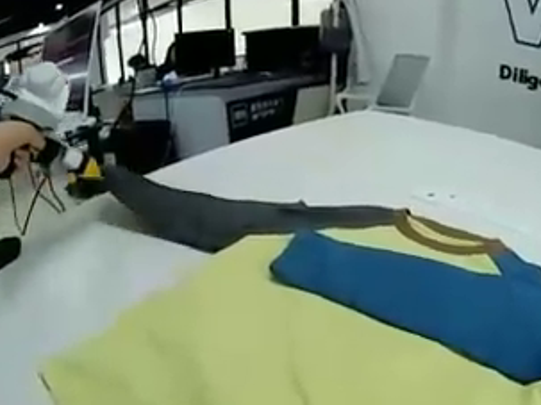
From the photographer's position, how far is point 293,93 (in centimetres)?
253.5

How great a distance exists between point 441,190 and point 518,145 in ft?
1.701

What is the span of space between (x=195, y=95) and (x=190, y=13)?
9.744 feet

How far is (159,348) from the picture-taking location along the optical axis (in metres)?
0.278

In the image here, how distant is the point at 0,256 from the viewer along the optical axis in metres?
0.453

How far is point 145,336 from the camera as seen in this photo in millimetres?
293

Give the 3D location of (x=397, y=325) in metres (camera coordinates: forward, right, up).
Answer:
(0.276, 0.101, -0.097)

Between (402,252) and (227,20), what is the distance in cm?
449.3

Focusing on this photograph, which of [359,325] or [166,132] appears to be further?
[166,132]

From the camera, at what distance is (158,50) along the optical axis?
513.8cm

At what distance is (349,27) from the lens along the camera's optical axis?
2414 mm

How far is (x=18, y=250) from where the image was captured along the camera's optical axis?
1.562 feet

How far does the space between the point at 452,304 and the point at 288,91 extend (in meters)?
2.369

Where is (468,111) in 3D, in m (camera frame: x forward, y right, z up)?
(2.385, 1.361, 0.723)

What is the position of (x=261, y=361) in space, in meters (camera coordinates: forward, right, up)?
(0.257, -0.008, -0.115)

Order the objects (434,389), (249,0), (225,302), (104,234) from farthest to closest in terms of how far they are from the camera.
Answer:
(249,0) → (104,234) → (225,302) → (434,389)

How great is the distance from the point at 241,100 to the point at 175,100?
49.0 cm

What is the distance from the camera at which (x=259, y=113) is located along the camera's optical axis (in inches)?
95.31

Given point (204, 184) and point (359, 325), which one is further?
point (204, 184)

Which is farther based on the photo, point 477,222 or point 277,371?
point 477,222

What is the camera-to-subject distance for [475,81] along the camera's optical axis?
90.16 inches

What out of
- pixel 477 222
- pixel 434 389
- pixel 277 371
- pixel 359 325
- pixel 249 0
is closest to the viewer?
pixel 434 389

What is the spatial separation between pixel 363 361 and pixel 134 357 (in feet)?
0.593
